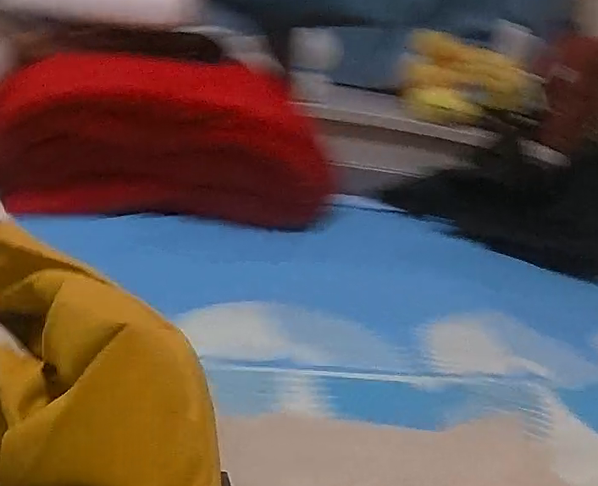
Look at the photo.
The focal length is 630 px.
Q: Give me the depth of pixel (15, 25). Measure in inches. Tell me briefly.
A: Roughly 37.5 in from the viewpoint.
Q: How far off is the folded red garment @ (155, 139) from whoever took this picture? Measure in inches. Tell me briefly.
A: Its depth is about 38.0 in.
